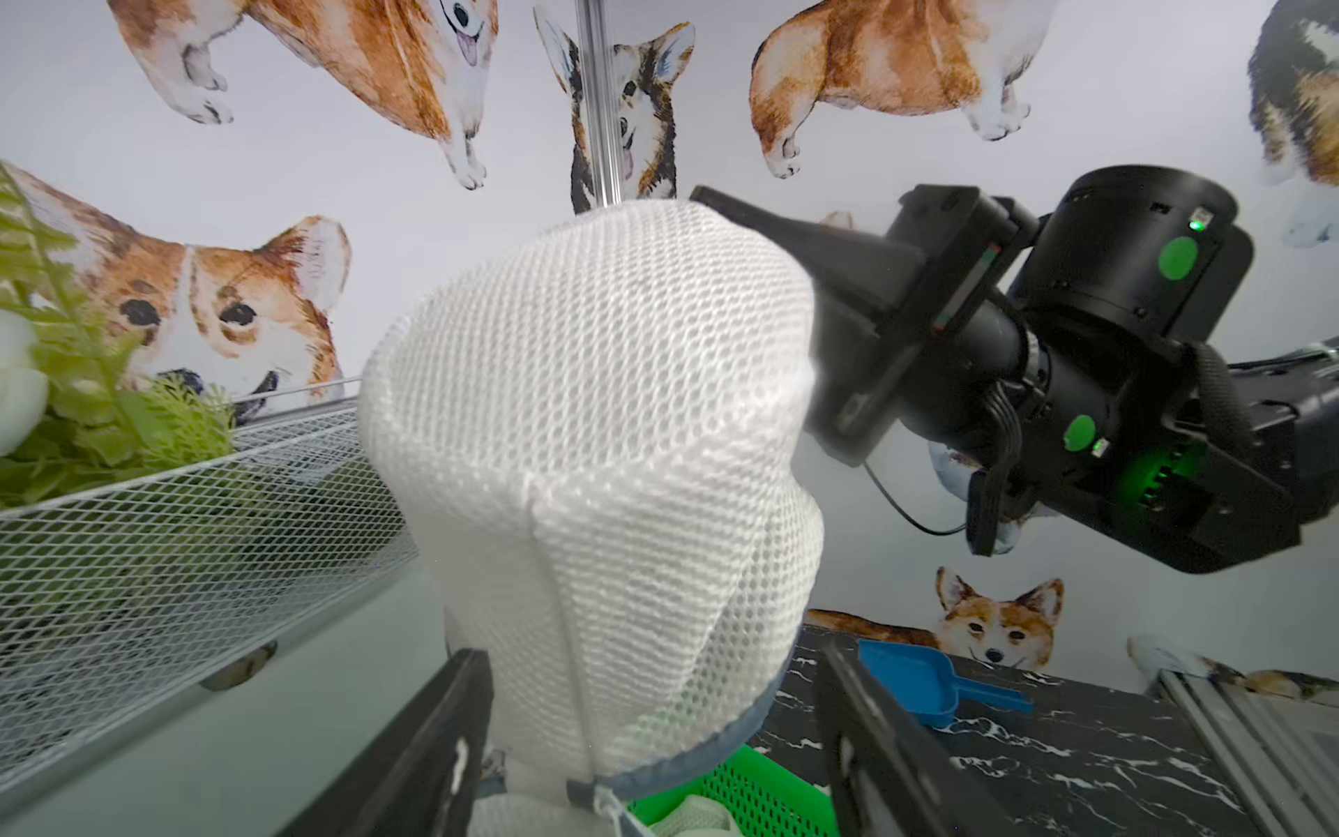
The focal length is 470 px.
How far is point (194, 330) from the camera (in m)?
0.337
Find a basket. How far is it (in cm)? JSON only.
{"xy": [155, 573], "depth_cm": 22.3}
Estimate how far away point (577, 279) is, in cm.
11.3
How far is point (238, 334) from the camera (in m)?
0.360
